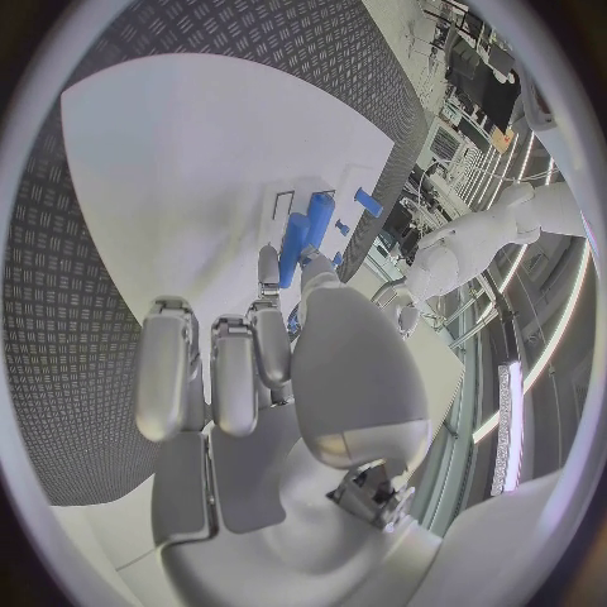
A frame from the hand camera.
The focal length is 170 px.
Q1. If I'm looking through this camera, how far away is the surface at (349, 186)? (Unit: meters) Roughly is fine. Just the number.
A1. 0.21

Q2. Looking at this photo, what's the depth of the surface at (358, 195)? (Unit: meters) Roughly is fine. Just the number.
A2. 0.23

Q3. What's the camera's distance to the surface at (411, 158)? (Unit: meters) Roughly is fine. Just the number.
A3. 0.38

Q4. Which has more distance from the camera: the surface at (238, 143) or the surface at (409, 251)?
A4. surface at (409, 251)

